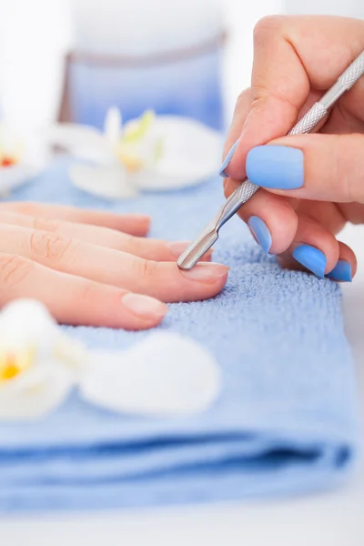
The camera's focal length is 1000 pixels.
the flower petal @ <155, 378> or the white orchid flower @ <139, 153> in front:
the flower petal
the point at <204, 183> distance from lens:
54.9 cm
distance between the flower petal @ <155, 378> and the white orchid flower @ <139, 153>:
25.0 cm
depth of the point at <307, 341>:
30.8 cm
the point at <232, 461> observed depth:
27.6 cm
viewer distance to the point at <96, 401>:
27.5 cm
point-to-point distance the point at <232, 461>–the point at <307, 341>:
5.1 cm
